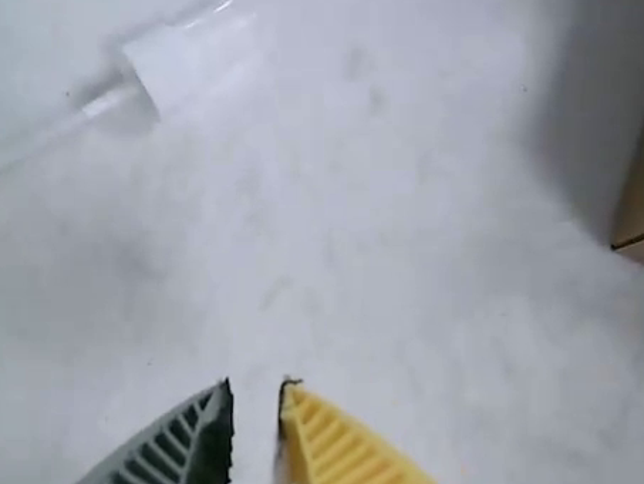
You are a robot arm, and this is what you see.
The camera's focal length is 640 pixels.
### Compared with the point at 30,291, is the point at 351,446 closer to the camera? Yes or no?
yes

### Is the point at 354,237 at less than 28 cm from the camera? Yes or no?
yes

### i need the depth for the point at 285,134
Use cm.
Relative to the camera, the point at 285,134 sits at a depth of 21.5 cm.

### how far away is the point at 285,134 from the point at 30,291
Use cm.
The distance from the point at 30,291 to the point at 285,134 is 9.5 cm.

